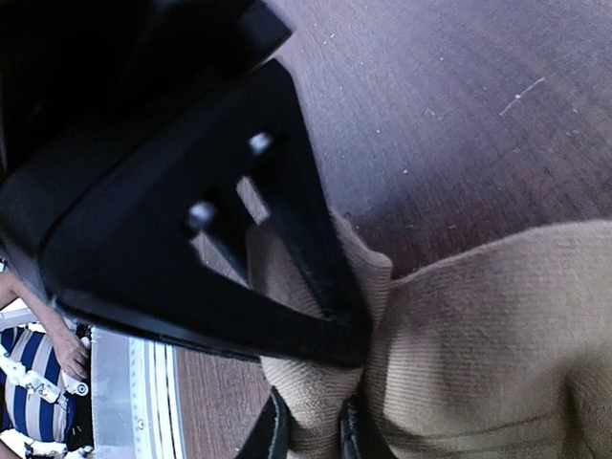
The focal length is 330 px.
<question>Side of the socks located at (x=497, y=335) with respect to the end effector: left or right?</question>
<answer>From what I can see, right.</answer>
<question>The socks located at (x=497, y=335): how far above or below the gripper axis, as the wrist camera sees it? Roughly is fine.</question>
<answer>Go 4 centimetres up.</answer>
